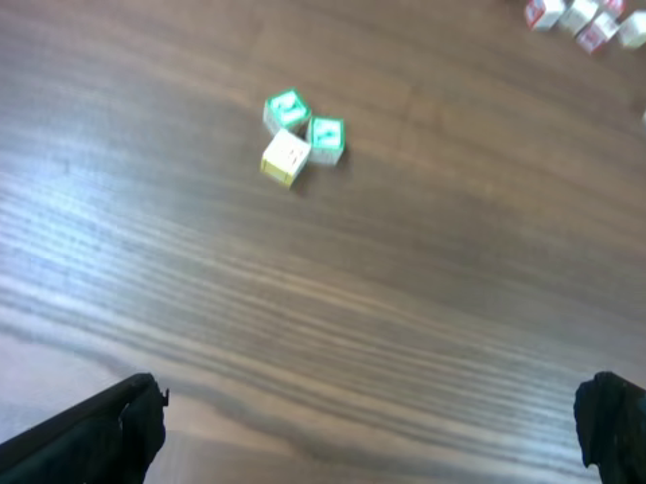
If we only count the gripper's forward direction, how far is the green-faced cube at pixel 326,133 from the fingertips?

31.2 cm.

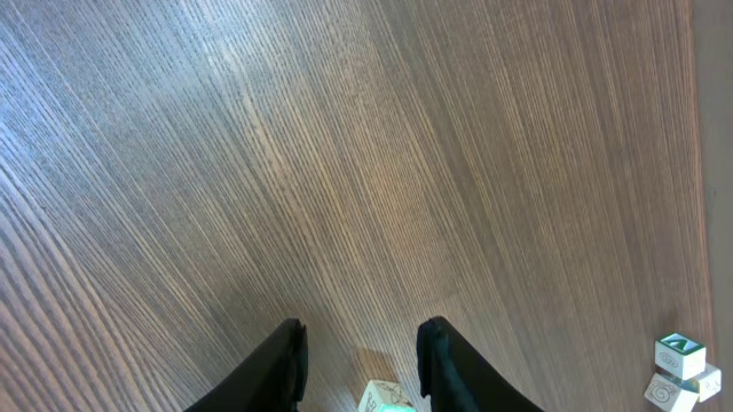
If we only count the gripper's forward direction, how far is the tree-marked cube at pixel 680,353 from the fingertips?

20.1 cm.

